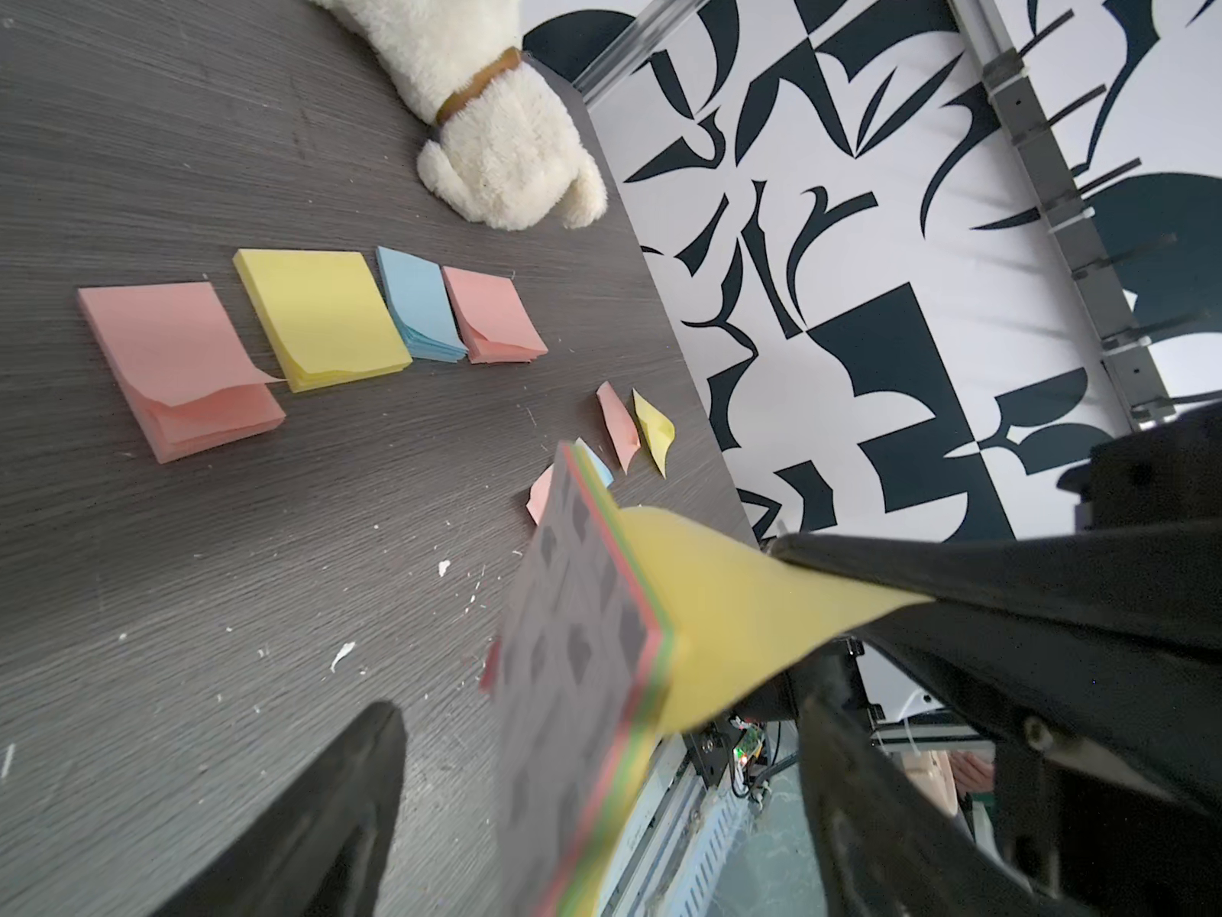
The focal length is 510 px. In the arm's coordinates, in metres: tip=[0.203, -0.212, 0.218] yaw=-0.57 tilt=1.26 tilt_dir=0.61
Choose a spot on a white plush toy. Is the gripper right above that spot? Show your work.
White plush toy: at (507, 163)
Where the gripper would land: (208, 780)
Gap right in the picture ≈ 0.039 m
Gap up in the picture ≈ 0.382 m
Picture right, in the arm's axes = (cos(yaw), sin(yaw)) = (cos(-0.57), sin(-0.57)) = (0.842, -0.540)
Picture up, in the arm's axes = (-sin(yaw), cos(yaw)) = (0.540, 0.842)
Move = gap right · picture right + gap up · picture up = 0.039 · (0.842, -0.540) + 0.382 · (0.540, 0.842) = (0.239, 0.301) m
New position = tip + move = (0.203, -0.212) + (0.239, 0.301) = (0.442, 0.089) m
Length of the move = √(0.239² + 0.301²) = 0.384 m
Lined up (within 0.02 m)? 0.384 ≥ 0.02, so no
